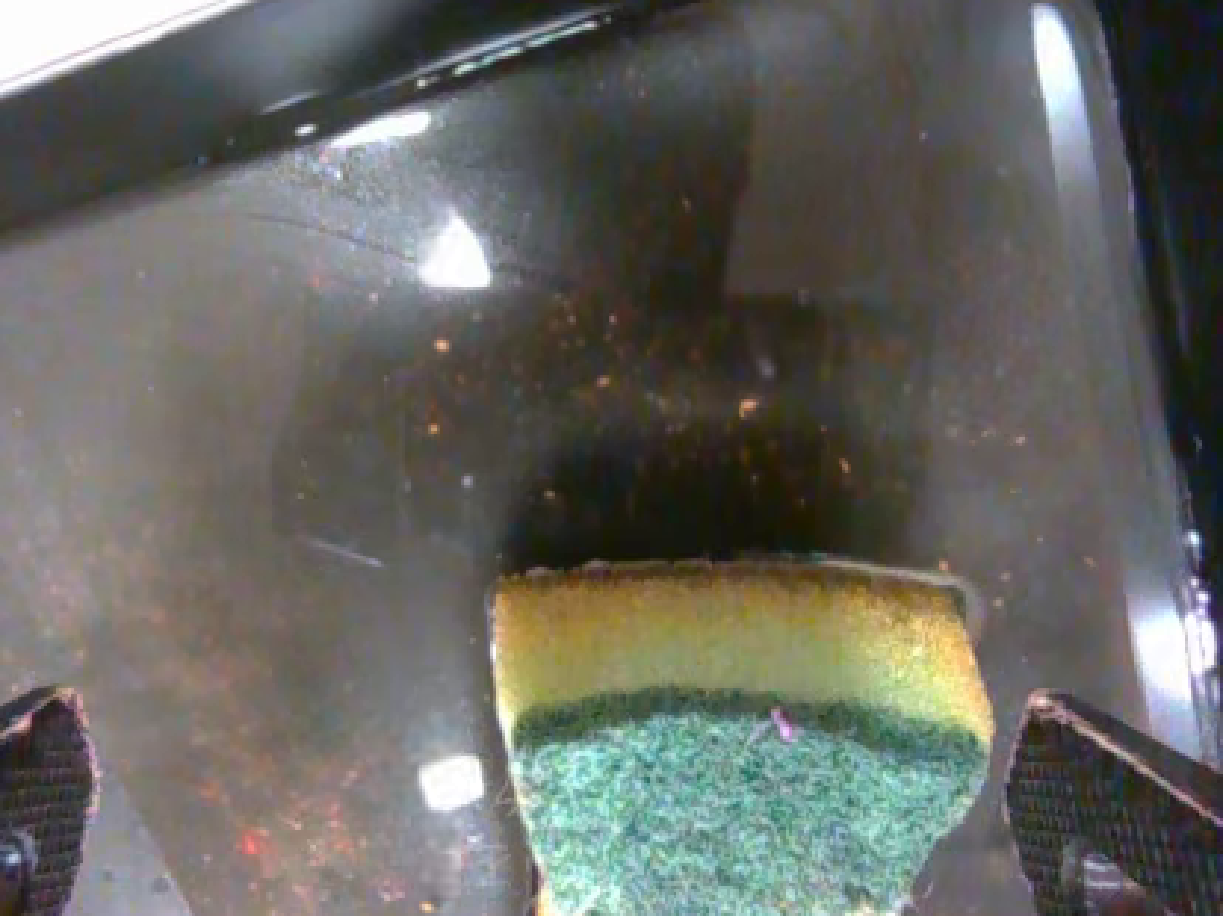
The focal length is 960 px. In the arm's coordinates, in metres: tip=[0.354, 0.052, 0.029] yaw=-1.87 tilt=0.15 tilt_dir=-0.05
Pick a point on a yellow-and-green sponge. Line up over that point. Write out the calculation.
Yellow-and-green sponge: pixel (748, 731)
Going straight down, the gripper lands at: (552, 632)
Error right in the image ≈ 0.022 m
Error up in the image ≈ -0.005 m
Image right, in the arm's axes = (cos(yaw), sin(yaw)) = (cos(-1.87), sin(-1.87)) = (-0.295, -0.956)
Image up, in the arm's axes = (-sin(yaw), cos(yaw)) = (0.956, -0.295)
Move = error right × image right + error up × image up = 0.022 × (-0.295, -0.956) + (-0.005) × (0.956, -0.295) = (-0.011, -0.020) m
Target = tip + move = (0.354, 0.052) + (-0.011, -0.020) = (0.343, 0.032) m
Length of the move = √((-0.011)² + (-0.020)²) = 0.023 m
Lined up before moving (within 0.02 m)? 0.023 ≥ 0.02, so no
